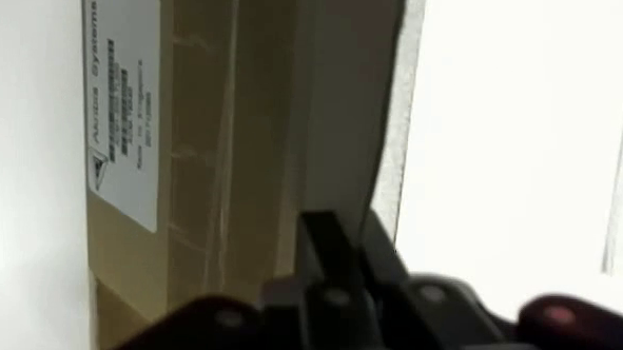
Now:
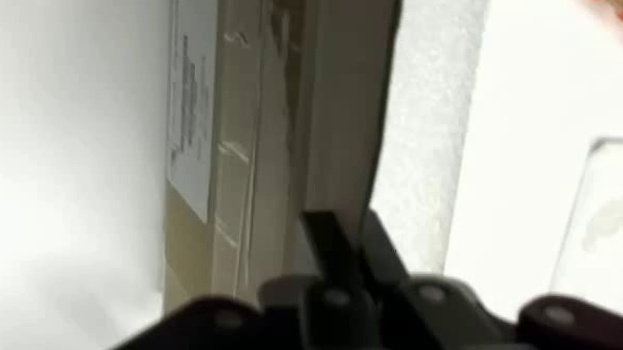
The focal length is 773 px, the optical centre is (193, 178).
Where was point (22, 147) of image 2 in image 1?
[30, 148]
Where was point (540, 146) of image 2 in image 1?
[576, 62]
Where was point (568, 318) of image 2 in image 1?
on the gripper
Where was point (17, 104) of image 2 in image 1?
[17, 107]
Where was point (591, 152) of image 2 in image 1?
out of view
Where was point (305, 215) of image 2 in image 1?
moved
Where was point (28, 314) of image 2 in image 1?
[70, 309]
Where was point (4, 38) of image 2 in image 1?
out of view
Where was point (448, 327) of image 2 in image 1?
on the gripper
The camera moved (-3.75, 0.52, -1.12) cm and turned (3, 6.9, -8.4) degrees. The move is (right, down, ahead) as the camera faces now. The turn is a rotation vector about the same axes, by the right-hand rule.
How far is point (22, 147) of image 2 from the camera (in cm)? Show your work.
Match in image 1: (30, 148)
Lens distortion: small
Without the rotation = (30, 148) rotated by (-3, -6.9, 8.4) degrees = (-66, 157)
Shift in x = -66 − 22 = -88 px
Pixels from centre = -66 − 193 = -259 px
Depth = (focal length × move right − pixels from centre × move ahead) ÷ shift = (773 × (-3.75) − (-259) × (-1.12)) ÷ (-88) = (-2898.75 − 290.08) ÷ (-88) = -3188.83 ÷ (-88) = 36.2 cm
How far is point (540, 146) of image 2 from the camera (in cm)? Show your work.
Match in image 1: (576, 62)
Lens distortion: small
Without the rotation = (576, 62) rotated by (-3, -6.9, 8.4) degrees = (474, 155)
Shift in x = 474 − 540 = -66 px
Pixels from centre = 474 − 193 = 281 px
Depth = (focal length × move right − pixels from centre × move ahead) ÷ shift = (773 × (-3.75) − 281 × (-1.12)) ÷ (-66) = (-2898.75 − (-314.72)) ÷ (-66) = -2584.03 ÷ (-66) = 39.2 cm
